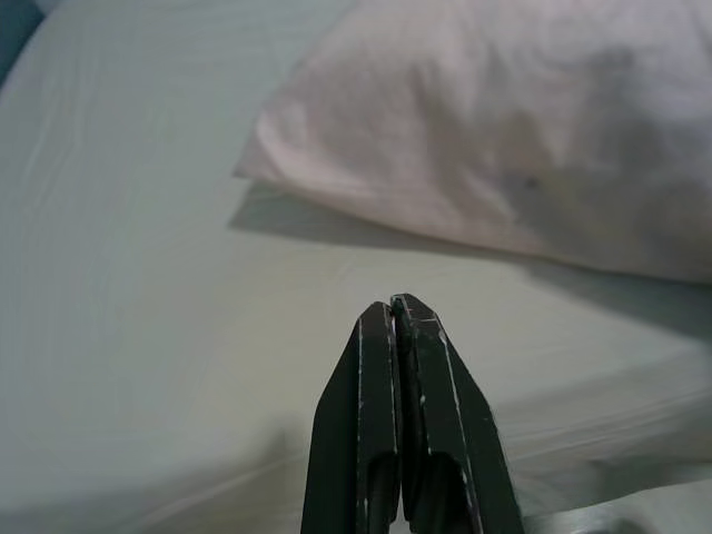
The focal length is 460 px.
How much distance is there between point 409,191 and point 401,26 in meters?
0.088

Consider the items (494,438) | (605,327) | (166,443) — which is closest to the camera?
(494,438)

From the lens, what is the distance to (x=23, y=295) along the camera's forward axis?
0.385 metres

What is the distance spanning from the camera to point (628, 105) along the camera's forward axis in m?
0.186

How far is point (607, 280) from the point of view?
0.253 metres

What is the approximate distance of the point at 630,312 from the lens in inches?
9.58

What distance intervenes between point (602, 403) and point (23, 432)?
0.367 meters

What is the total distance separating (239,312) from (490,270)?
0.171 metres

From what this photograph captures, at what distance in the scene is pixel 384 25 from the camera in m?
0.248

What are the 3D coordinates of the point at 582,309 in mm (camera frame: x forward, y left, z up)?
(253, -123, -25)

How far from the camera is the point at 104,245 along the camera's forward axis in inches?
15.74

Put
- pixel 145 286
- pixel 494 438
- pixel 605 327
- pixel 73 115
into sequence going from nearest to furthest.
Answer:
pixel 494 438 < pixel 605 327 < pixel 145 286 < pixel 73 115

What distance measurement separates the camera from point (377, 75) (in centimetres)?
24.8

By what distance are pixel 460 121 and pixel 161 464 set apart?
0.265 meters

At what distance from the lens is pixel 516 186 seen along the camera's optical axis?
235mm

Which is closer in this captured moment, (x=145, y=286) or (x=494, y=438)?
(x=494, y=438)

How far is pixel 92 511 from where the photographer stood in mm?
288

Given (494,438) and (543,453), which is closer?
(494,438)

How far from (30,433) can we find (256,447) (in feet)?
0.548

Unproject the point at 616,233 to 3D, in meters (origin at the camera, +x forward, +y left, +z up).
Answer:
(0.219, -0.123, 0.015)

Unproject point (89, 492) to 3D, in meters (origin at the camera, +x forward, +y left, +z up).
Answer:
(0.286, 0.171, -0.143)

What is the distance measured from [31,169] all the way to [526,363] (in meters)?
0.547

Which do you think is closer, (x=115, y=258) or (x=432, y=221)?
(x=432, y=221)
